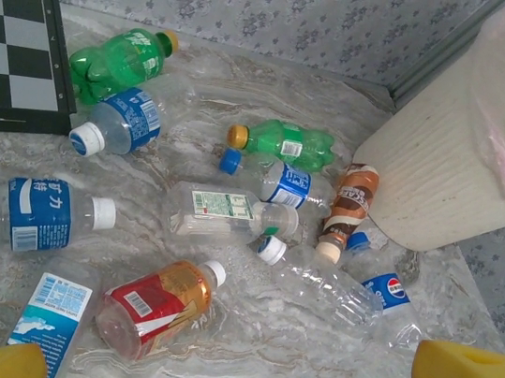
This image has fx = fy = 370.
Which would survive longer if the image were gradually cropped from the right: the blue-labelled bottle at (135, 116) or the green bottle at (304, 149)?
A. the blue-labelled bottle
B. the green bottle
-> A. the blue-labelled bottle
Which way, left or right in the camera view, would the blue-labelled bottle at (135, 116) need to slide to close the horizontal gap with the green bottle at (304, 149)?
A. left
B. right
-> B. right
